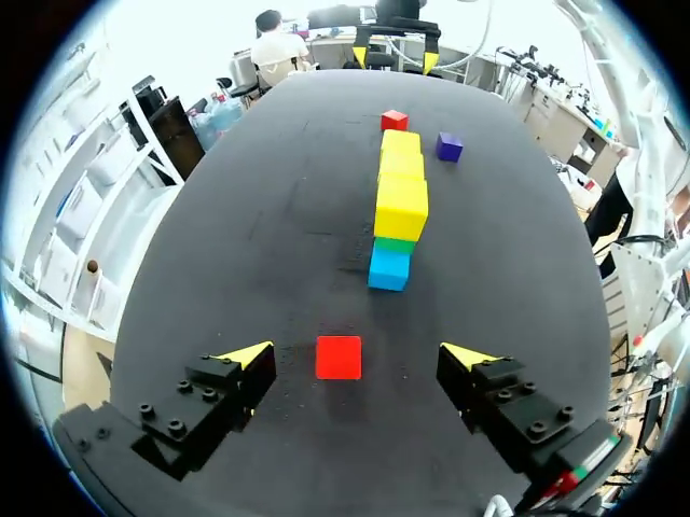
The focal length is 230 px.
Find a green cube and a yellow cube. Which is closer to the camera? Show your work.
Green cube: at (394, 245), depth ≈ 16.1 cm
Yellow cube: at (401, 198), depth ≈ 12.9 cm
Comparison: 12.9 < 16.1
Closer to the camera: yellow cube
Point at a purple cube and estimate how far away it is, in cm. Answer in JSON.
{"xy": [449, 145], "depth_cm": 26.2}
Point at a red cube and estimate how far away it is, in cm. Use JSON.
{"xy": [339, 352], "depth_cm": 14.8}
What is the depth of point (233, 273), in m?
0.209
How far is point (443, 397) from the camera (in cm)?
15.3
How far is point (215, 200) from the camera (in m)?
0.258
